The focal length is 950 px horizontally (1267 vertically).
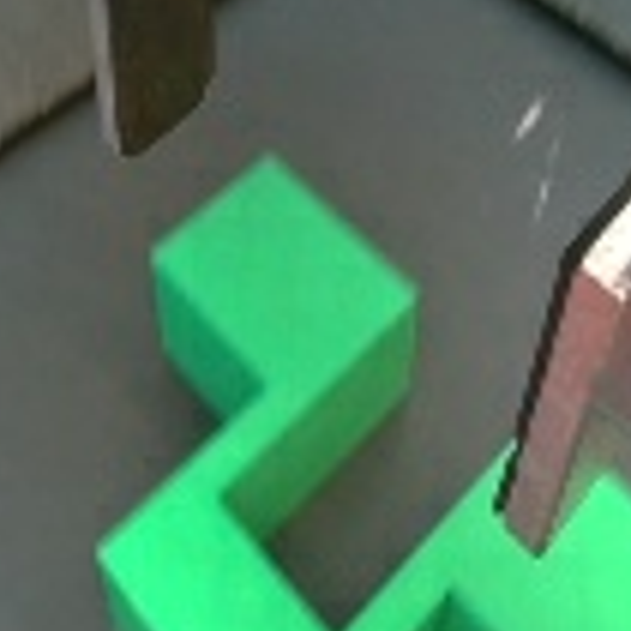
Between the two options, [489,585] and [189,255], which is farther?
[189,255]

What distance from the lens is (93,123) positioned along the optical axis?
340 mm

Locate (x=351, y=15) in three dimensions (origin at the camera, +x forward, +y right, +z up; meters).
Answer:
(0.373, 0.013, 0.085)

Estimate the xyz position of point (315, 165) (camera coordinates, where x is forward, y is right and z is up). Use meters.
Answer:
(0.329, 0.000, 0.038)

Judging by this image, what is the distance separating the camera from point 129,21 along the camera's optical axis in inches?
6.51

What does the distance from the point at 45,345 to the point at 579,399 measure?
0.201 meters

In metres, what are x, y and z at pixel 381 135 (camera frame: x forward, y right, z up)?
(0.337, 0.023, 0.046)

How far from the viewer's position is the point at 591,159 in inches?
13.04

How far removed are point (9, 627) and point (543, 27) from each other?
255 millimetres

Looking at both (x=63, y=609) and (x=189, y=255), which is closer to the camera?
(x=63, y=609)

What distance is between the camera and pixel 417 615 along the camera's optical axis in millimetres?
205

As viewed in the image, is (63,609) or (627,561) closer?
(627,561)

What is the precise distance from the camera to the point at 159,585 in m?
0.208

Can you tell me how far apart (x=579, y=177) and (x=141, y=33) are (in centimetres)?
19.8

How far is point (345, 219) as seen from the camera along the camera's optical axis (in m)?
0.315

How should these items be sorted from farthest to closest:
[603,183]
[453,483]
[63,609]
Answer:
[603,183], [453,483], [63,609]

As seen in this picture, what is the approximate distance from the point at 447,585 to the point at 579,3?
213mm

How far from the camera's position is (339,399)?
0.814ft

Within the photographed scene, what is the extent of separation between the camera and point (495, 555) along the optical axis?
21.3 centimetres

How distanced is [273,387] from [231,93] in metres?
0.133

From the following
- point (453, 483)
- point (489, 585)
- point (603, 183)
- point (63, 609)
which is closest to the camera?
point (489, 585)

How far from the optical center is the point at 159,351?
0.284 m

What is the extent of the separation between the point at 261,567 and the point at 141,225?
0.129 m
